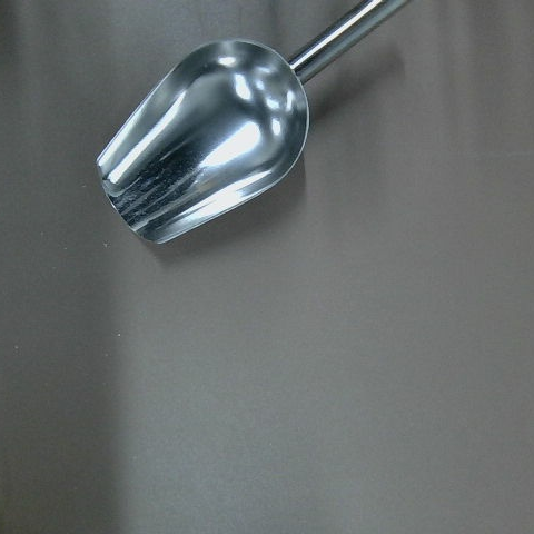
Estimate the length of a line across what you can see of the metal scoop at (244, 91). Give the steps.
Actual size ≈ 9.1 cm
Endpoints: (198, 48), (303, 146)
Size in pixels = √((303 − 198)² + (146 − 48)²) = 144 px
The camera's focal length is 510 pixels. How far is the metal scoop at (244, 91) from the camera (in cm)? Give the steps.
Depth = focal length × actual size / size in pixels = 510 × 9.1 / 144 = 32.2 cm
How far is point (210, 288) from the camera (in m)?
0.362
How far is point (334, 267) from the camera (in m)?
0.367
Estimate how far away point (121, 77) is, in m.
0.356
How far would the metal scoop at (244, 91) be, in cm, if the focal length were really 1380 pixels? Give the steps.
Depth = focal length × actual size / size in pixels = 1380 × 9.1 / 144 = 87.2 cm
